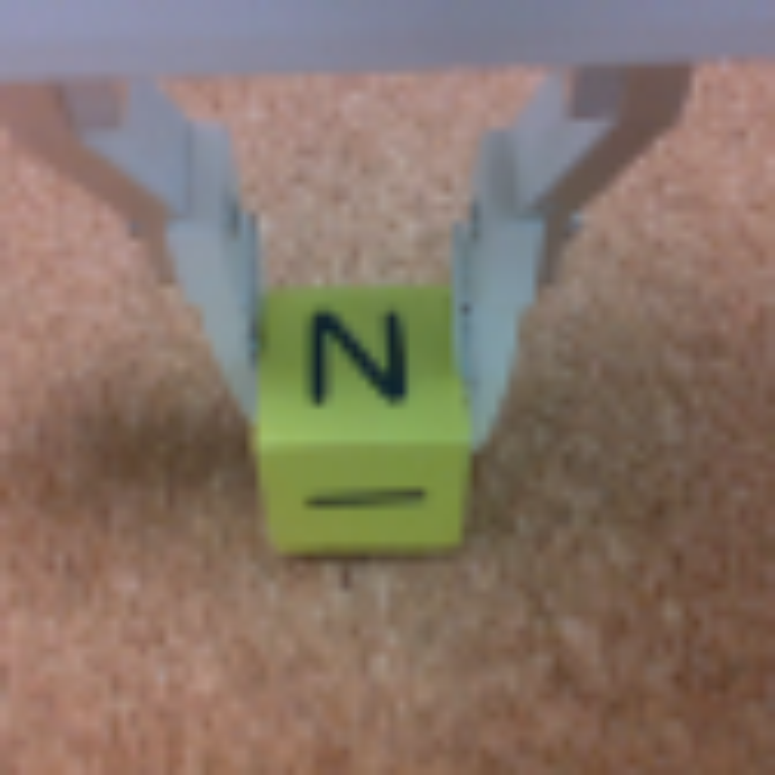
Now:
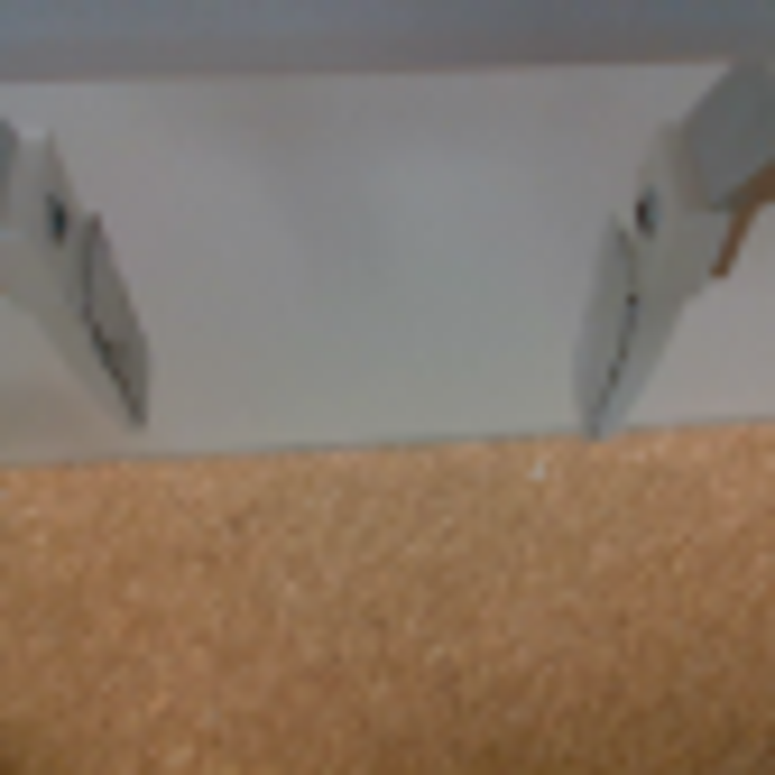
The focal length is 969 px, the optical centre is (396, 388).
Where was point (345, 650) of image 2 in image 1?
out of view
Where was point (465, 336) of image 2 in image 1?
out of view
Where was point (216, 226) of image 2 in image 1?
out of view
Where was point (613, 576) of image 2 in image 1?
out of view
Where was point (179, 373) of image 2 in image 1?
out of view
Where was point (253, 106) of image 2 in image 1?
out of view
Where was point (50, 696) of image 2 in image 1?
out of view
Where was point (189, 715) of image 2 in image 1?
out of view
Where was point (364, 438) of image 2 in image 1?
out of view
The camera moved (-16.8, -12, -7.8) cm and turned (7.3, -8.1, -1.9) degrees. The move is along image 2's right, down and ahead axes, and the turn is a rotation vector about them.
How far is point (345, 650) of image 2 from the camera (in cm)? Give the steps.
Match in image 1: out of view, so can't triangulate
Depth by eye ≈ 36.5 cm
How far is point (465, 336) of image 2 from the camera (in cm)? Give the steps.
Match in image 1: out of view, so can't triangulate
Depth by eye ≈ 38.1 cm
